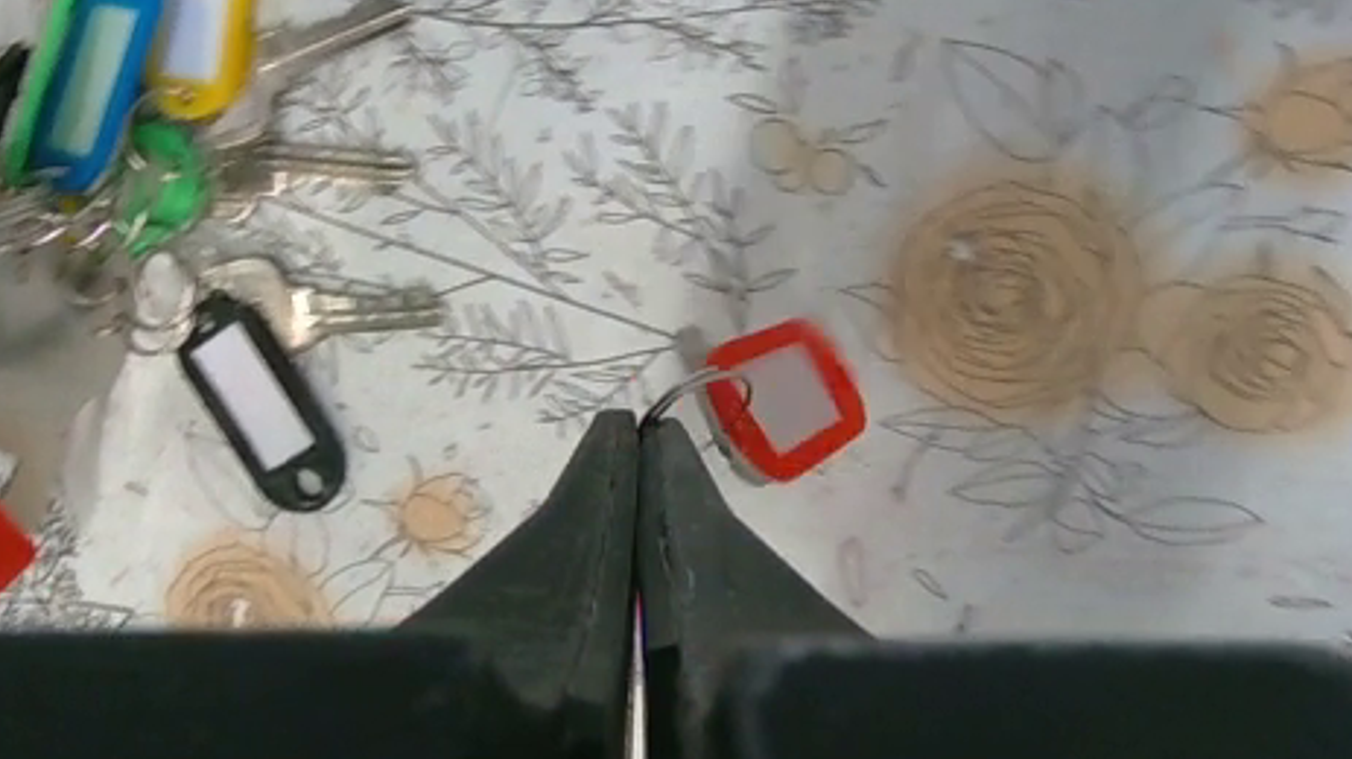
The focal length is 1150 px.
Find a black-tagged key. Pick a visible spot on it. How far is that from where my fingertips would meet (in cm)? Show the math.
Where the fingertips would meet: pixel (641, 445), depth ≈ 14.9 cm
Black-tagged key: pixel (281, 436), depth ≈ 23.3 cm
Forward = object depth - fingertip depth = 23.3 - 14.9 = 8.4 cm
Right of the fingertips ≈ -7.4 cm
Down from the fingertips ≈ 0.9 cm
Straight-line distance = √(forward² + right² + down²) = √(8.4² + (-7.4)² + 0.9²) = 11.2 cm
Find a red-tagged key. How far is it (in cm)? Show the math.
Pixel: (789, 407)
Edges: (752, 333), (817, 463)
Span in pixels = √((817 - 752)² + (463 - 333)²) = 145 px
Actual span ≈ 2.6 cm
Depth = focal length × actual span / span in pixels = 1150 × 2.6 / 145 = 20.6 cm
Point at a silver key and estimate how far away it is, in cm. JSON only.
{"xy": [302, 310], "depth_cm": 22.9}
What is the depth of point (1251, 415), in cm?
18.9
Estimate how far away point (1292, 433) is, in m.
0.188
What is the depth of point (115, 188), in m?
0.219
